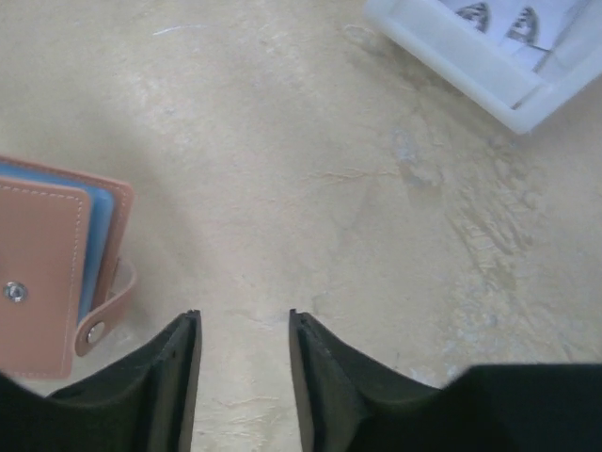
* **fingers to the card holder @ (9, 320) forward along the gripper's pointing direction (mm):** 20
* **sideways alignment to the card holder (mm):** 100 to the left
